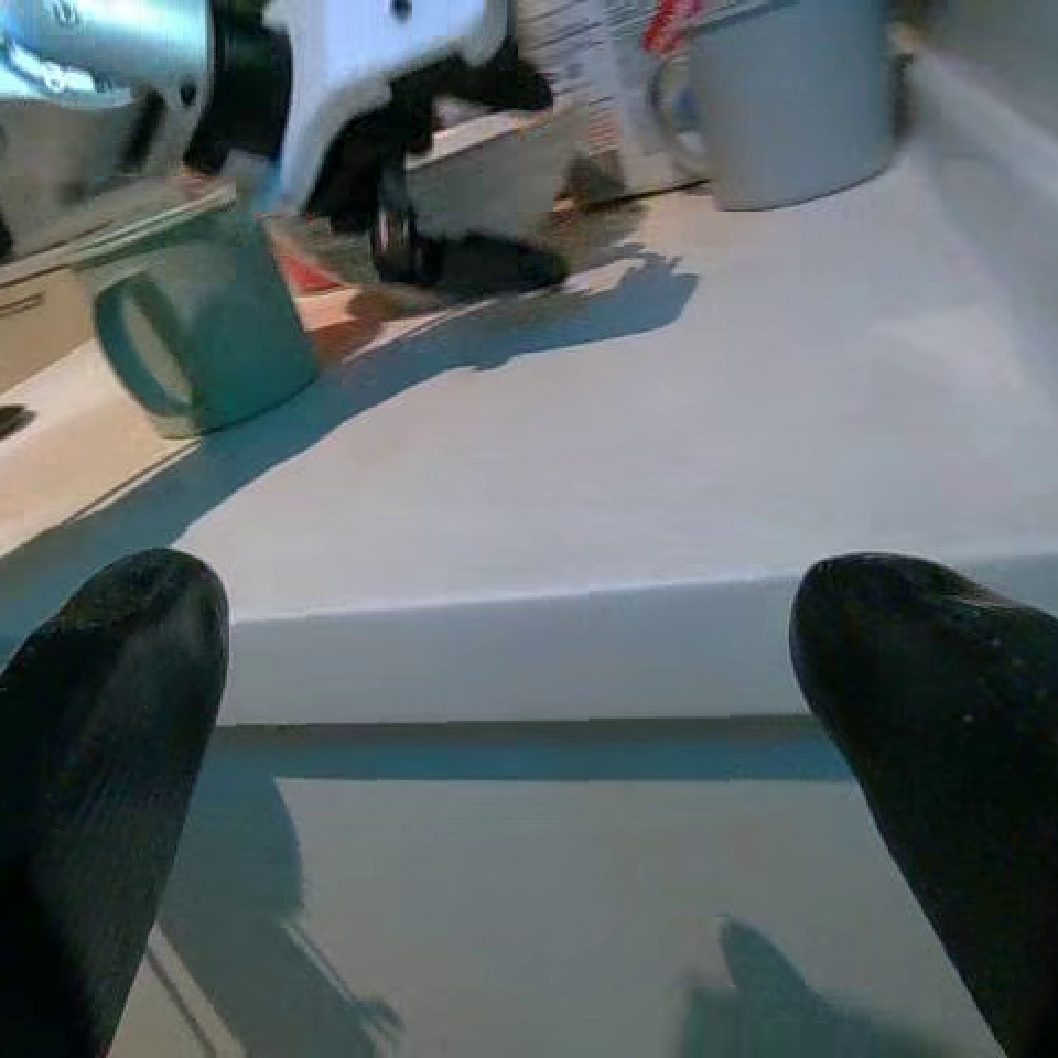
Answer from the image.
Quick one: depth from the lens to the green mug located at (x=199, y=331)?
34.9 cm
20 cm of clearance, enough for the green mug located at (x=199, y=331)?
yep
